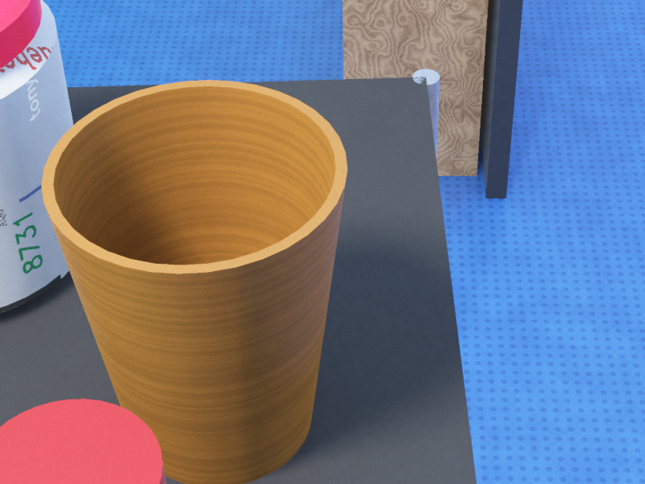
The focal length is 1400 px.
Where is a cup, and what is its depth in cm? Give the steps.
Location: (214, 322)
Opposite edges: (66, 261), (328, 299)
Size in pixels = sqrt((328 - 66)^2 + (299 - 261)^2) = 265 px
Actual size ≈ 7.1 cm
Distance from the camera = focal length * actual size / size in pixels = 1400 * 7.1 / 265 = 37.5 cm
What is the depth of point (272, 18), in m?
3.038
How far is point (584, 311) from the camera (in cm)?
235.3
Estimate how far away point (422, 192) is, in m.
0.501
